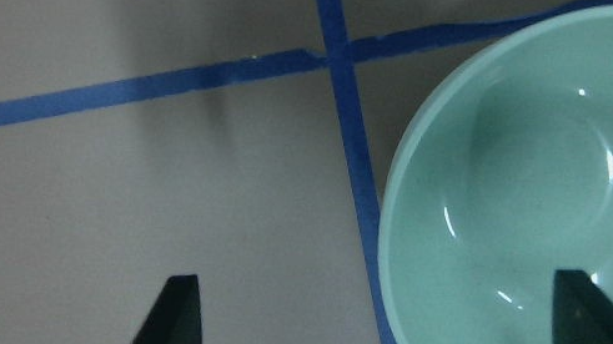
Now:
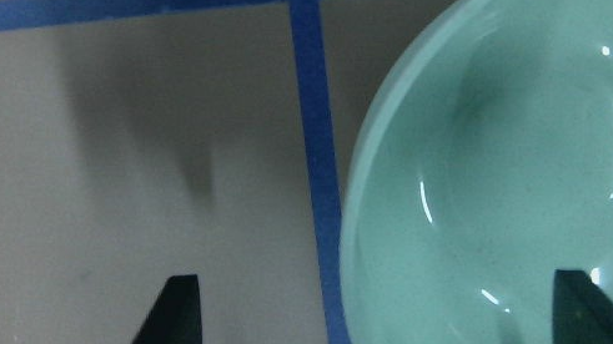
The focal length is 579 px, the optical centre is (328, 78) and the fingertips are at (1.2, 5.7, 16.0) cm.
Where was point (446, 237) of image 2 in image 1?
[468, 249]
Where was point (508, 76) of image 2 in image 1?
[513, 115]
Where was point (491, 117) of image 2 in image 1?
[501, 148]
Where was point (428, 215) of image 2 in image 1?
[453, 231]
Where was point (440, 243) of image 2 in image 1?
[463, 254]
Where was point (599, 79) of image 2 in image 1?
[589, 116]
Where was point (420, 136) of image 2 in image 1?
[441, 167]
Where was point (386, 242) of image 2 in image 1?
[416, 256]
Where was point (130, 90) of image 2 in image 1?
[204, 144]
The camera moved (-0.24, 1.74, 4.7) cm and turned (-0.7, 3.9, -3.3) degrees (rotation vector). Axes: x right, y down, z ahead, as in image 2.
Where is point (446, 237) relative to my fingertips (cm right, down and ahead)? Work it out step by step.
Match in image 1: (468, 249)
Lens distortion: small
Corrected for the turn = (468, 249) rotated by (0.7, -3.9, 3.3) degrees = (417, 246)
Disparity in x = 417 - 446 = -29 px
Pixels from centre = 417 - 328 = 89 px
Depth = (focal length × move right - pixels from centre × move ahead) / disparity = (579 × (-0.24) - 89 × 4.7) / (-29) = (-138.96 - 418.3) / (-29) = -557.26 / (-29) = 19.2 cm
Right of the camera = (x - centre x) × depth / focal length = (446 - 328) × 19.2 / 579 = 3.9 cm
Down from the camera = (y - centre y) × depth / focal length = (237 - 78) × 19.2 / 579 = 5.3 cm
Offset = (right, down, depth) - fingertips = (3.9, 5.3, 19.2) - (1.2, 5.7, 16.0) = (2.7, -0.4, 3.2) cm
Between the fingers? no
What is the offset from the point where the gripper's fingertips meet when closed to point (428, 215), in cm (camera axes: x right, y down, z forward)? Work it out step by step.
Match in image 1: (453, 231)
Lens distortion: small
Corrected for the turn = (453, 231) rotated by (0.7, -3.9, 3.3) degrees = (403, 227)
Disparity in x = 403 - 428 = -25 px
Pixels from centre = 403 - 328 = 75 px
Depth = (focal length × move right - pixels from centre × move ahead) / disparity = (579 × (-0.24) - 75 × 4.7) / (-25) = (-138.96 - 352.5) / (-25) = -491.46 / (-25) = 19.7 cm
Right of the camera = (x - centre x) × depth / focal length = (428 - 328) × 19.7 / 579 = 3.4 cm
Down from the camera = (y - centre y) × depth / focal length = (215 - 78) × 19.7 / 579 = 4.7 cm
Offset = (right, down, depth) - fingertips = (3.4, 4.7, 19.7) - (1.2, 5.7, 16.0) = (2.2, -1.0, 3.7) cm
Between the fingers? no
